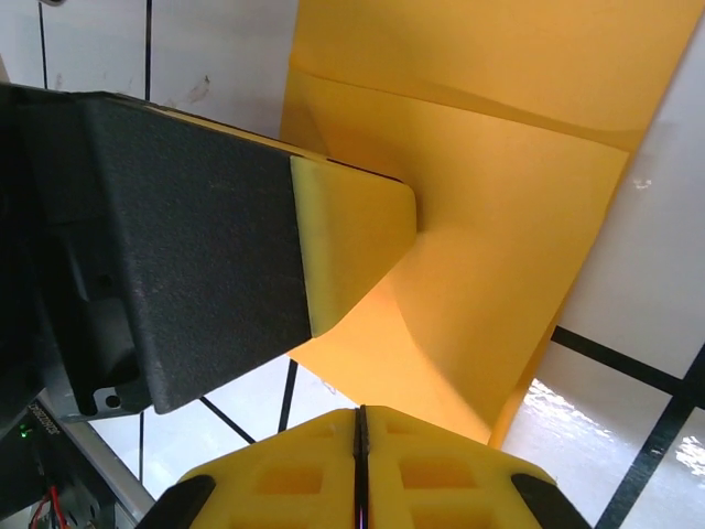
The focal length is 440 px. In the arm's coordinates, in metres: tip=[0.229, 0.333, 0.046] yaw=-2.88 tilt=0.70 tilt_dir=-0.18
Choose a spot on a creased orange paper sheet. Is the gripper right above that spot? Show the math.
Creased orange paper sheet: pixel (510, 109)
Spot straight below the gripper: (436, 374)
Error right in the picture ≈ 0.018 m
Error up in the picture ≈ 0.067 m
Picture right, in the arm's axes = (cos(yaw), sin(yaw)) = (cos(-2.88), sin(-2.88)) = (-0.966, -0.259)
Picture up, in the arm's axes = (-sin(yaw), cos(yaw)) = (0.259, -0.966)
Move = error right × picture right + error up × picture up = 0.018 × (-0.966, -0.259) + 0.067 × (0.259, -0.966) = (0.000, -0.069) m
Target = tip + move = (0.229, 0.333) + (0.000, -0.069) = (0.229, 0.264) m
Length of the move = √(0.000² + (-0.069)²) = 0.069 m
Lined up (within 0.02 m)? 0.069 ≥ 0.02, so no
